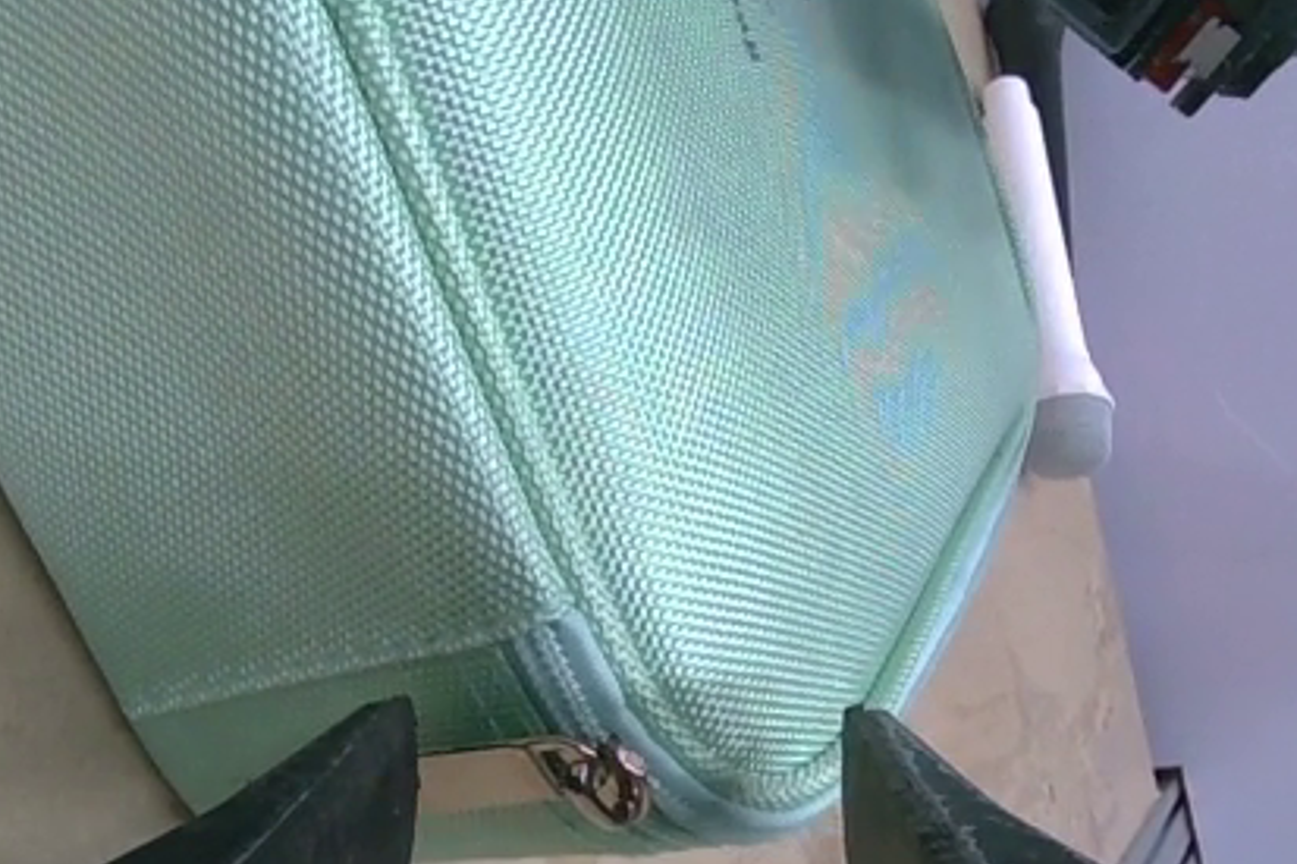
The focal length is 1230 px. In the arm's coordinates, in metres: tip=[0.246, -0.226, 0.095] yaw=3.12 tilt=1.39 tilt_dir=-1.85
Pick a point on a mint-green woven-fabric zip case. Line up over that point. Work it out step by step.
Mint-green woven-fabric zip case: at (425, 202)
Where the gripper would land: (625, 736)
Gap right in the image ≈ -0.044 m
Gap up in the image ≈ 0.049 m
Image right, in the arm's axes = (cos(yaw), sin(yaw)) = (cos(3.12), sin(3.12)) = (-1.000, 0.022)
Image up, in the arm's axes = (-sin(yaw), cos(yaw)) = (-0.022, -1.000)
Move = gap right * image right + gap up * image up = -0.044 * (-1.000, 0.022) + 0.049 * (-0.022, -1.000) = (0.043, -0.050) m
Target = tip + move = (0.246, -0.226) + (0.043, -0.050) = (0.289, -0.276) m
Length of the move = sqrt(0.043^2 + (-0.050)^2) = 0.066 m
Lined up before the move (within 0.02 m)? 0.066 >= 0.02, so no
